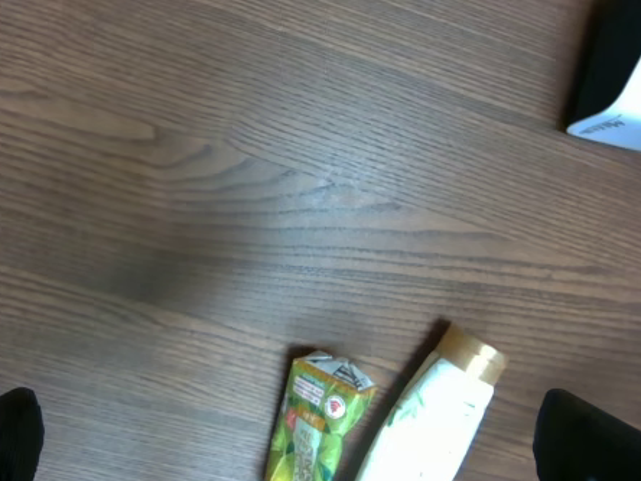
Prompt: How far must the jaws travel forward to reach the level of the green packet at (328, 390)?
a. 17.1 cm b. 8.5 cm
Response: a

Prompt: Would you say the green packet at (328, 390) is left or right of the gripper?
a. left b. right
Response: b

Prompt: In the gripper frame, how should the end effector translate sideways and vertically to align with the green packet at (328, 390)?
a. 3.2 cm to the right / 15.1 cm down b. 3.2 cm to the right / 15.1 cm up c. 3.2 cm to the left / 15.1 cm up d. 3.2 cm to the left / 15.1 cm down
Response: a

